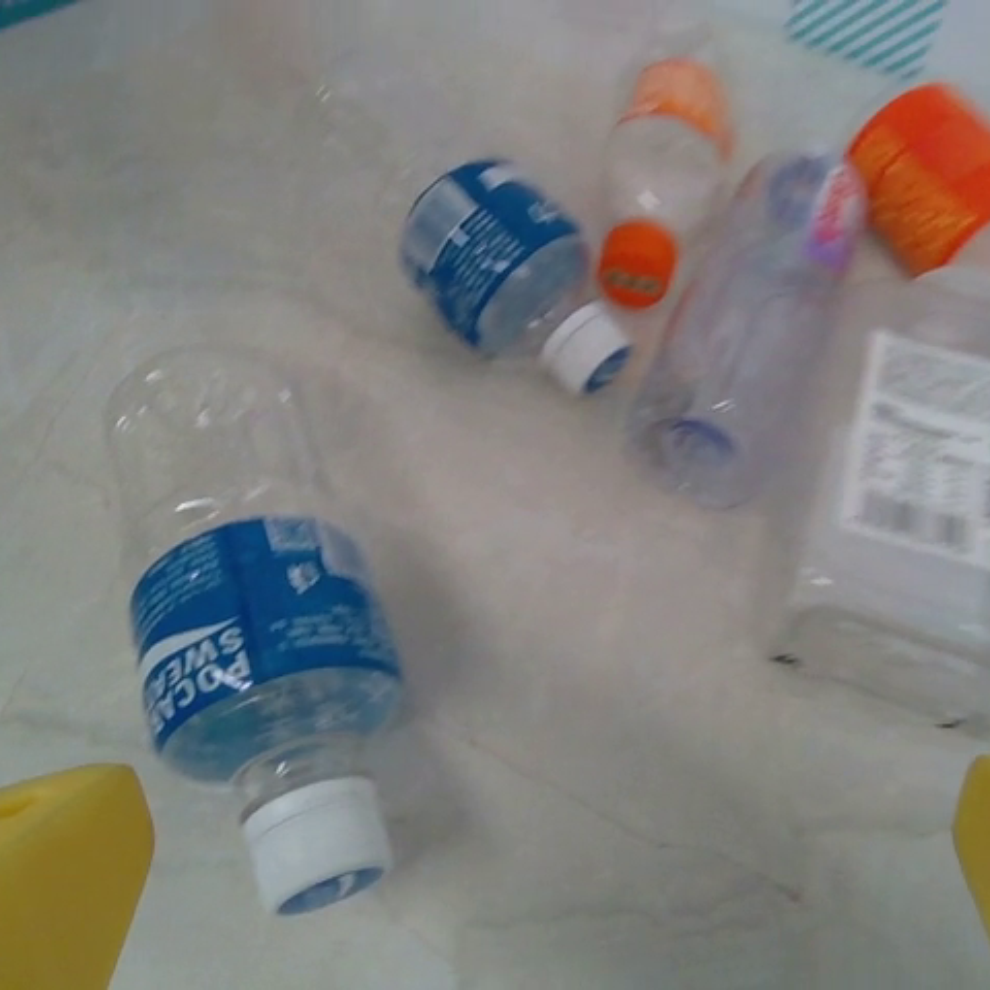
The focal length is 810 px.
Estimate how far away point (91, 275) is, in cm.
36.1
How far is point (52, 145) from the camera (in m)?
0.424
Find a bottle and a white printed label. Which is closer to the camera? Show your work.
Bottle: pixel (269, 669), depth ≈ 18.4 cm
White printed label: pixel (955, 469), depth ≈ 23.3 cm
Comparison: 18.4 < 23.3
Closer: bottle
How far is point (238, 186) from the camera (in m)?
0.402
